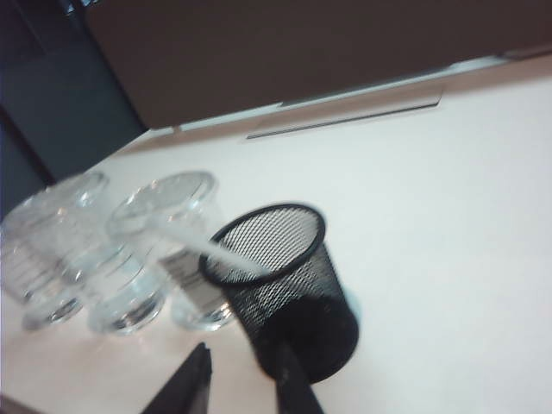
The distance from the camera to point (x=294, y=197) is 51cm.
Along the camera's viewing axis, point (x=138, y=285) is 38cm out.
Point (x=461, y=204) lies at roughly 38cm from the camera.
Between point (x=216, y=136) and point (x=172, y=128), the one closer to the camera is point (x=216, y=136).
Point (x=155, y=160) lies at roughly 90cm from the camera.
